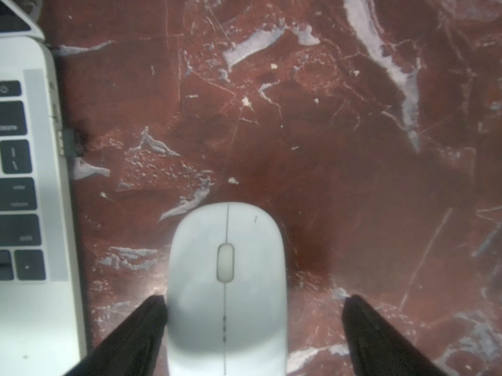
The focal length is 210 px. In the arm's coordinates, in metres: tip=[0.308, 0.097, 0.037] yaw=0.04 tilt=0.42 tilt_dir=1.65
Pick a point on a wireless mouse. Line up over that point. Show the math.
Wireless mouse: at (227, 276)
Spot straight below the gripper: (254, 305)
Error right in the image ≈ -0.013 m
Error up in the image ≈ 0.013 m
Image right, in the arm's axes = (cos(yaw), sin(yaw)) = (cos(0.04), sin(0.04)) = (0.999, 0.040)
Image up, in the arm's axes = (-sin(yaw), cos(yaw)) = (-0.040, 0.999)
Move = error right × image right + error up × image up = -0.013 × (0.999, 0.040) + 0.013 × (-0.040, 0.999) = (-0.014, 0.012) m
New position = tip + move = (0.308, 0.097) + (-0.014, 0.012) = (0.294, 0.109) m
Length of the move = √((-0.014)² + 0.012²) = 0.018 m
Lined up before the move (within 0.02 m)? 0.018 < 0.02, so yes
